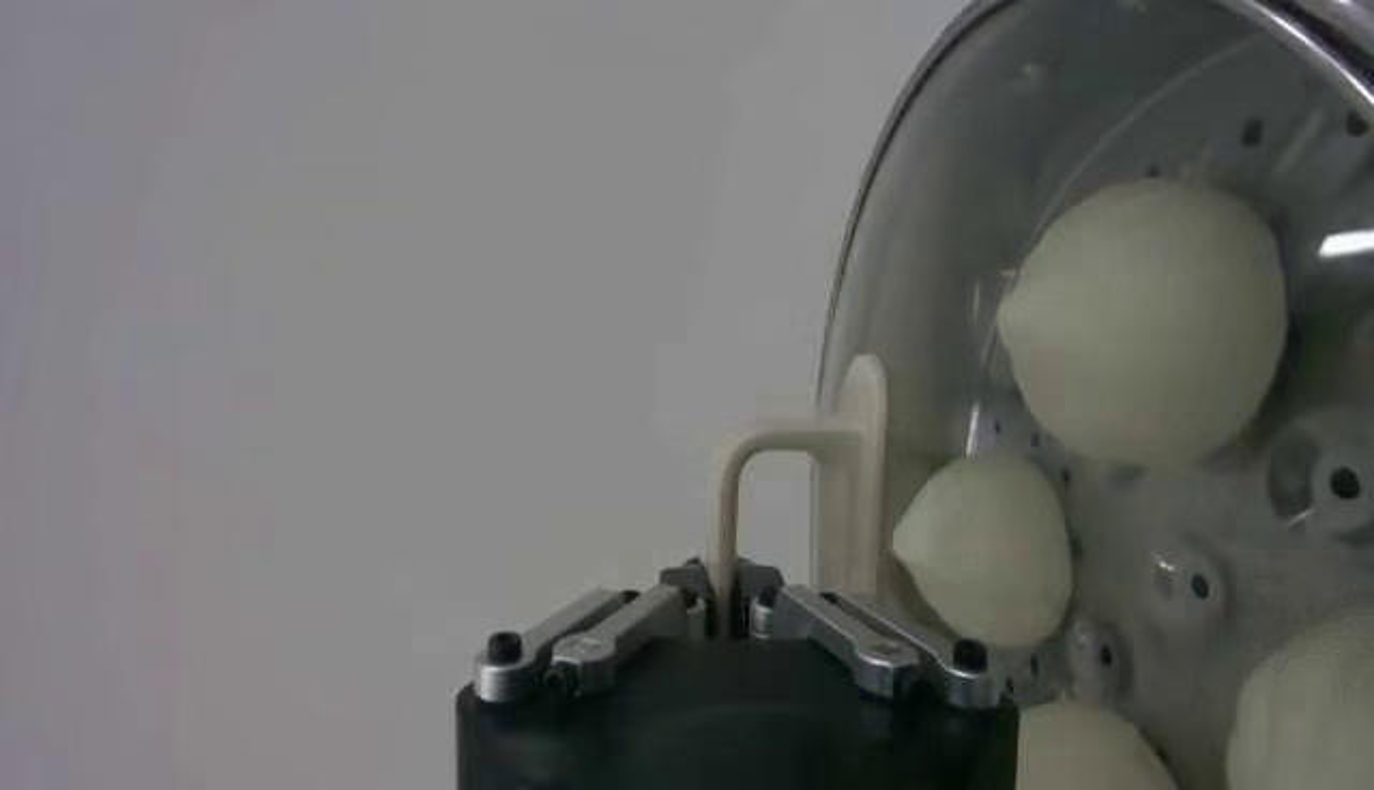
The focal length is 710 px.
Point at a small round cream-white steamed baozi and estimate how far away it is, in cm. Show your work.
Pixel: (1143, 318)
Endpoints: (1074, 450), (1224, 192)
Span in pixels = sqrt((1224 - 1074)**2 + (450 - 192)**2) = 298 px
Physical span ~ 7.5 cm
Depth = focal length * physical span / span in pixels = 710 * 7.5 / 298 = 17.9 cm
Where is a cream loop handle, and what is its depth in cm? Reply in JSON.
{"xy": [756, 499], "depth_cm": 53.7}
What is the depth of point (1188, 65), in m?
0.192
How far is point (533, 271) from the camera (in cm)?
50.6
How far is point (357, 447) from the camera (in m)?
0.516
